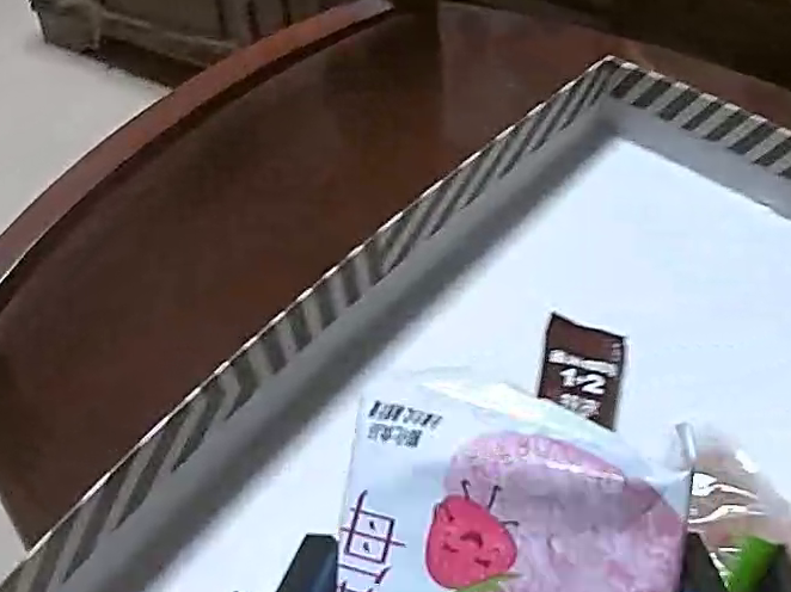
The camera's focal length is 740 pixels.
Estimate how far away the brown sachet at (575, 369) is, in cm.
23.5
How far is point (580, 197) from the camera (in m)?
0.29
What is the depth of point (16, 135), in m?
1.00
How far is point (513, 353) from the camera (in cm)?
23.8
